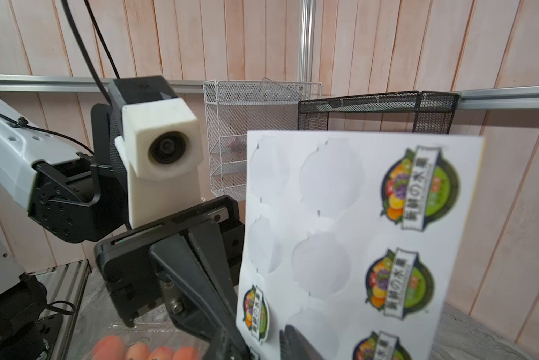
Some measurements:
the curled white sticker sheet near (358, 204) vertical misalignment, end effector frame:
Up by 5.6 cm.
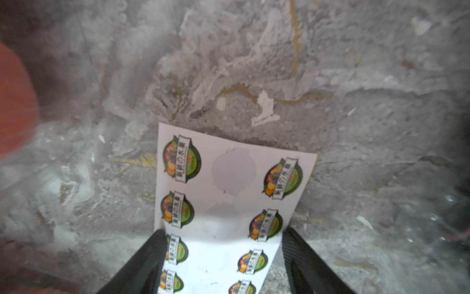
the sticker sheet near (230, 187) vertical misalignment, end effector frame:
Up by 3.2 cm.
